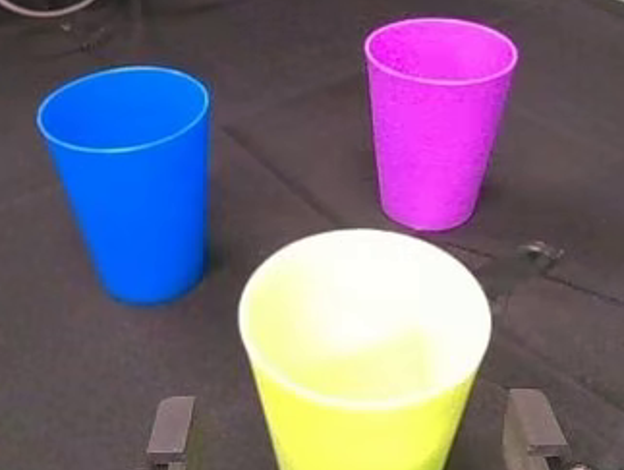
How far into the scene is the spot at pixel 2,205, counting from the camera in mm? Digits only.

370

What's the depth of the spot at pixel 354,93 in this frame in mm? Digits only.

456

Okay, the spot at pixel 358,151 versus the spot at pixel 252,325: which one's closer to the camera?

spot at pixel 252,325

Give me the range from the camera to the spot at pixel 93,84. (Unit: mm) Digits only.

301

Say whether the spot at pixel 366,35 is located less than 210 mm from the camera that shot this.

no

What depth would a depth sensor at the camera report for the spot at pixel 151,316 in mm? Digits only.

310

How much distance lies between the spot at pixel 93,84 and the spot at pixel 252,325, point to point in mm? Digits only.

154

How far is the spot at pixel 358,151 from the spot at pixel 366,35 in mm? Digits only.

150

